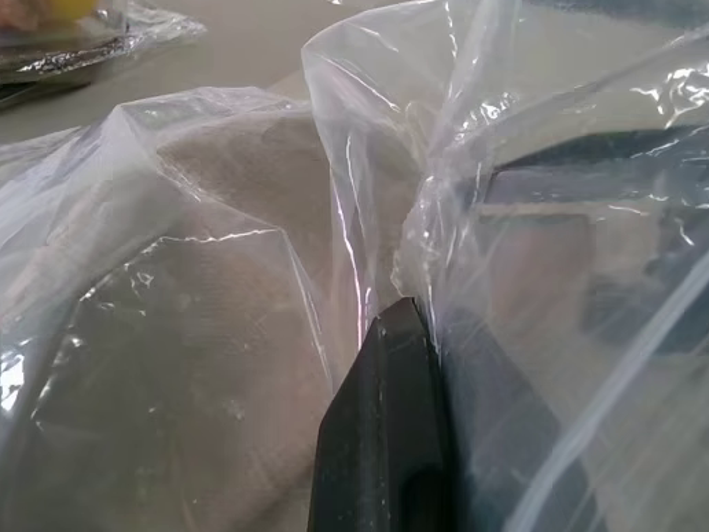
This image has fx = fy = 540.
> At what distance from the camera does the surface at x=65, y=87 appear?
33.2 cm.
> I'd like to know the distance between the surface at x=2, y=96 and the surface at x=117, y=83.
6.6 cm.
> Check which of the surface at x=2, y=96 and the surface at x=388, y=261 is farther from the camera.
The surface at x=2, y=96.
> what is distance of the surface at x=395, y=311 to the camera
8.4 cm.
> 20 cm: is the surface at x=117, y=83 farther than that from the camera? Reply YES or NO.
YES.
